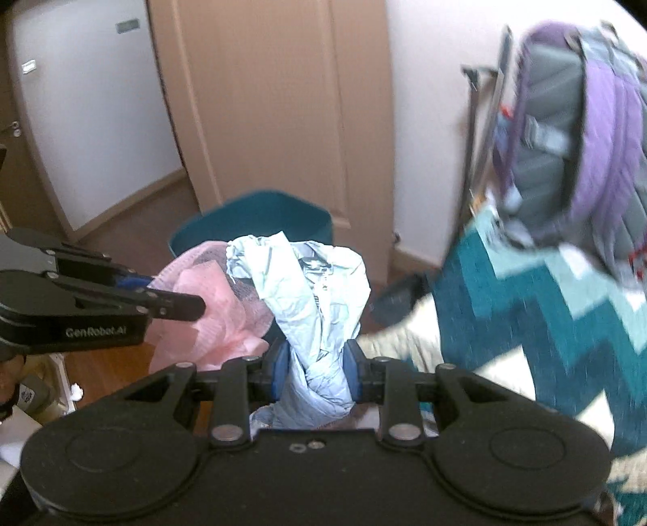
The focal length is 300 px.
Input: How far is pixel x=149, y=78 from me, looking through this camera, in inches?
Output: 60in
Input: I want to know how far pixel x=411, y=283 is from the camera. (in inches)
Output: 34in
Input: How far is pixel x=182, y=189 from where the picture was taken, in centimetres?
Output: 188cm
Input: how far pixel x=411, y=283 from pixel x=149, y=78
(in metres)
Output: 2.16m
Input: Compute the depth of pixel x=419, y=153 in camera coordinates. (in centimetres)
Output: 71cm
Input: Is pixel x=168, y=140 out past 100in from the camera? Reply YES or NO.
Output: NO
